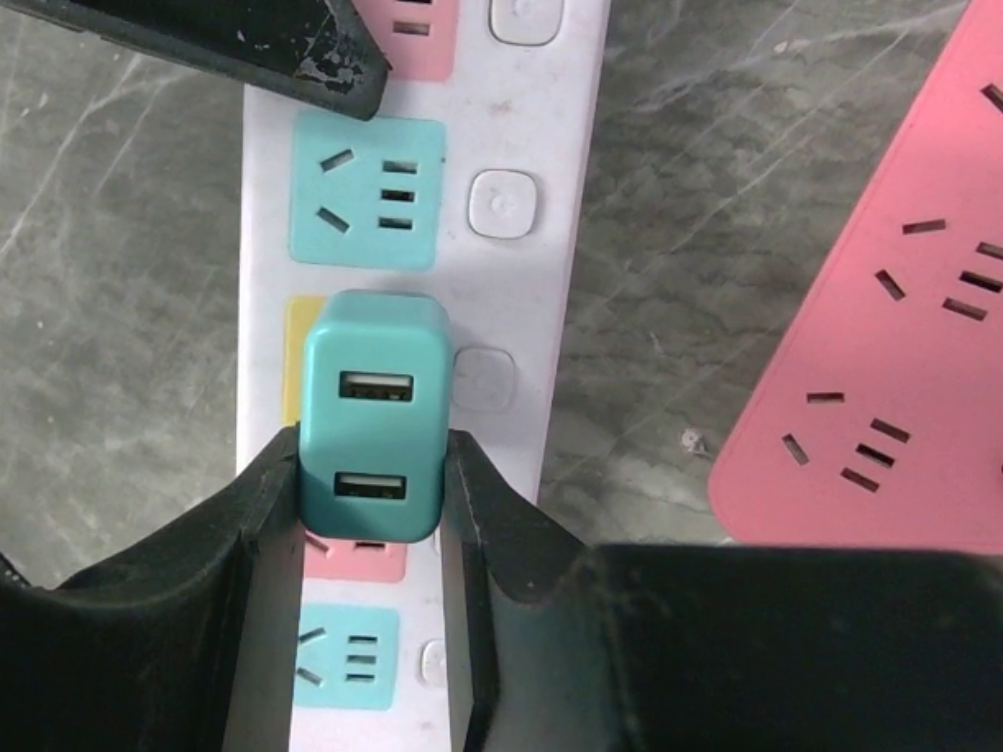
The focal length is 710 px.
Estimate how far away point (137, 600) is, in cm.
6.1
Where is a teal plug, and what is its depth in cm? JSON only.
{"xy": [380, 357], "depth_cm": 12.7}
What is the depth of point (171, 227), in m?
0.290
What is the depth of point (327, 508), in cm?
13.2
